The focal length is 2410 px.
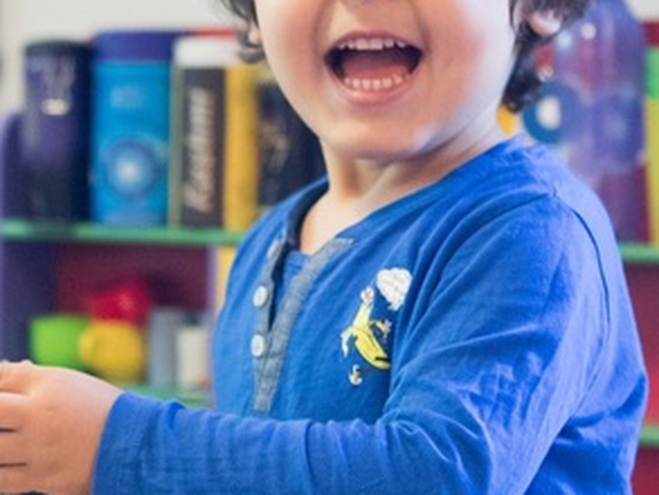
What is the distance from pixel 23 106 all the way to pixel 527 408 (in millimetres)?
1817

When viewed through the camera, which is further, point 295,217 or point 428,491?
point 295,217

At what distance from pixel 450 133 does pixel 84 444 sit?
0.33m

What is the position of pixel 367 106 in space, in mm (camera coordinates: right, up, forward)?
(23, 85, 1464)

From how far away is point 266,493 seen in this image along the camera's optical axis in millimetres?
1302

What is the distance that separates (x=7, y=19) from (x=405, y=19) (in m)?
1.96

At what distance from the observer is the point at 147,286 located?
10.4ft

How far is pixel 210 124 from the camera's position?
2.90 metres

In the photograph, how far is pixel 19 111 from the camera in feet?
10.0

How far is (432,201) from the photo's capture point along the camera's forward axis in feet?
4.81

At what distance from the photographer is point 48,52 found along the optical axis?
300cm

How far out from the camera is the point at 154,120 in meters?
2.97

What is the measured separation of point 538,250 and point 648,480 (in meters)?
1.46

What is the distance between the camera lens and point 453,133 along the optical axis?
150 cm

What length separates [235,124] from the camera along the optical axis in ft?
9.51

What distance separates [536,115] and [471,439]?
1473 millimetres

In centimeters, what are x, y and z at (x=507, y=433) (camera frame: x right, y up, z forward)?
(10, -10, 134)

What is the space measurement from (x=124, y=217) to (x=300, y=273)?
1463 millimetres

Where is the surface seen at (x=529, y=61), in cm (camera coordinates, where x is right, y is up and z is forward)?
(14, 13, 170)
